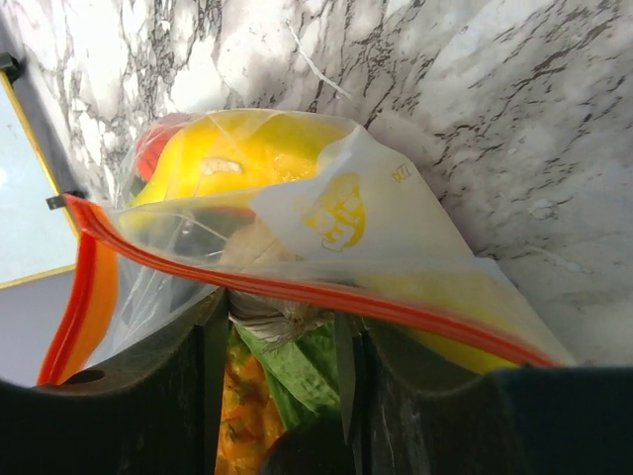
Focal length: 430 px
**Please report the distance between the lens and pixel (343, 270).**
12.9 centimetres

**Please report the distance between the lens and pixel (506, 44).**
12.6 centimetres

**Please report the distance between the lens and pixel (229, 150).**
15.8 centimetres

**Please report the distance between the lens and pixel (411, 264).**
13.4 centimetres

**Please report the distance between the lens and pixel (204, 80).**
23.5 centimetres

